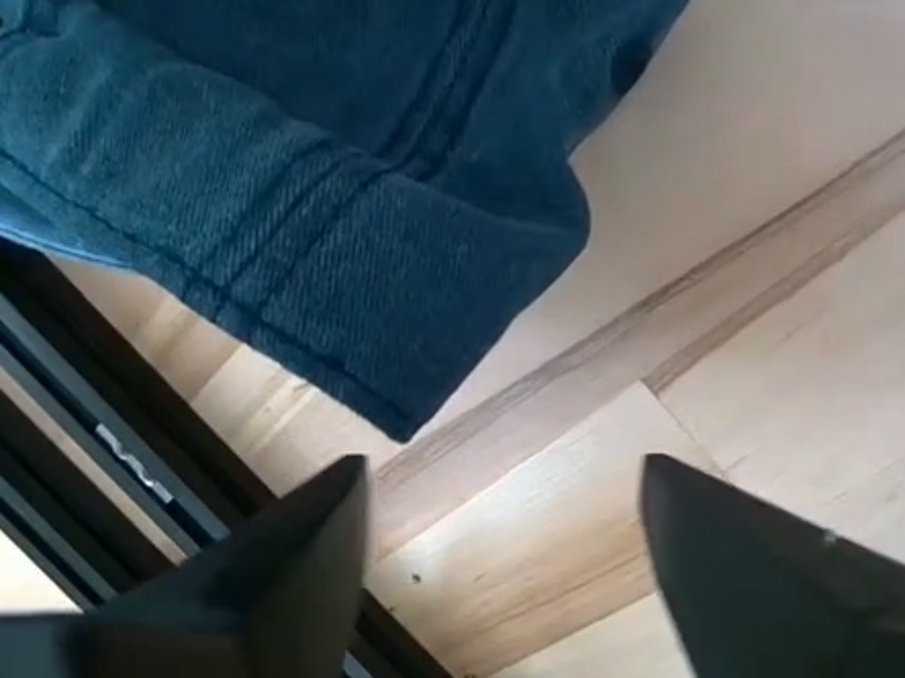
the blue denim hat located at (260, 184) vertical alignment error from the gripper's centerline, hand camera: 2 in up
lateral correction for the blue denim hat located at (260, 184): left
